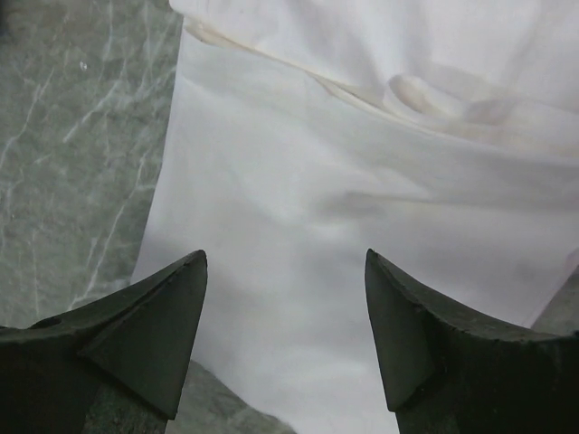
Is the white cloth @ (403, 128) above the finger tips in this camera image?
Yes
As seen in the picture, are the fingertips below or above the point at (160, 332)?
Above
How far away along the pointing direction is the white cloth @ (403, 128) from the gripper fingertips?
~3.1 in
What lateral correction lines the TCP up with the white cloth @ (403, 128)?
Right by 2.5 in
